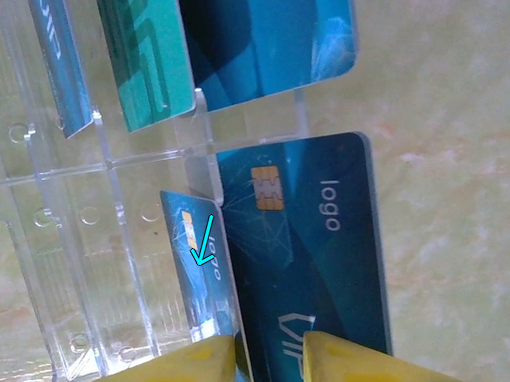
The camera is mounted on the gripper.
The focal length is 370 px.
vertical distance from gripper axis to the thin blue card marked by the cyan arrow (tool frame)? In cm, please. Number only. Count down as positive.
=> -1.0
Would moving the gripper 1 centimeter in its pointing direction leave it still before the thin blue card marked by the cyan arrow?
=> Yes
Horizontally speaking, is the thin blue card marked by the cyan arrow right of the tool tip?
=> No
